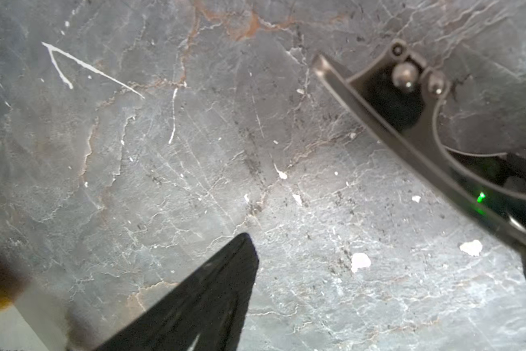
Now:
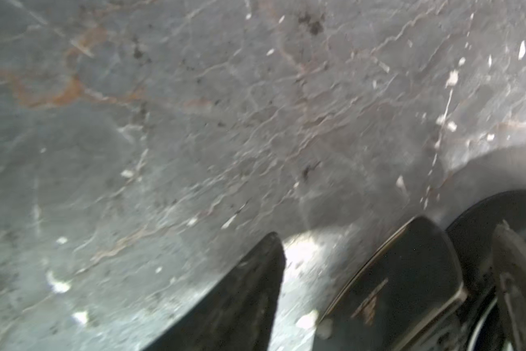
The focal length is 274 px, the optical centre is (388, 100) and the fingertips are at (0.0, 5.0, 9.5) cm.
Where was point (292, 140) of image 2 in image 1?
[433, 49]
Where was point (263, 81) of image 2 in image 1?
out of view
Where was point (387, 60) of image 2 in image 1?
out of view
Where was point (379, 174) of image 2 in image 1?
out of view
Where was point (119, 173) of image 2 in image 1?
[295, 91]
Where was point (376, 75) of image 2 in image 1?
out of view
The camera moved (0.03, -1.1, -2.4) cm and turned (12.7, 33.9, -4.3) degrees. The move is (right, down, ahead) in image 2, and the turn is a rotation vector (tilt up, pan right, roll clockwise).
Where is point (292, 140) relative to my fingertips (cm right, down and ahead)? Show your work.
Match in image 1: (433, 49)
Lens distortion: small, but non-square pixels can throw off triangulation
Estimated depth ≈ 10.4 cm
Right of the camera = (x − centre x) × depth ÷ focal length = (292 − 388) × 10.4 ÷ 274 = -3.6 cm
Down from the camera = (y − centre y) × depth ÷ focal length = (140 − 100) × 10.4 ÷ 274 = 1.5 cm
From the fingertips = (right, down, depth) − fingertips = (-3.6, 1.5, 10.4) − (0.0, 5.0, 9.5) = (-3.6, -3.5, 0.9) cm
Would closing now pinch that exact spot? no
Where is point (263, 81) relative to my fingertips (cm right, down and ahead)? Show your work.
Match in image 1: out of view, so can't triangulate
Estimated depth ≈ 10.0 cm
Right of the camera = (x − centre x) × depth ÷ focal length = (263 − 388) × 10.0 ÷ 274 = -4.6 cm
Down from the camera = (y − centre y) × depth ÷ focal length = (81 − 100) × 10.0 ÷ 274 = -0.7 cm
From the fingertips = (right, down, depth) − fingertips = (-4.6, -0.7, 10.0) − (0.0, 5.0, 9.5) = (-4.6, -5.7, 0.5) cm
Would closing now pinch that exact spot? no
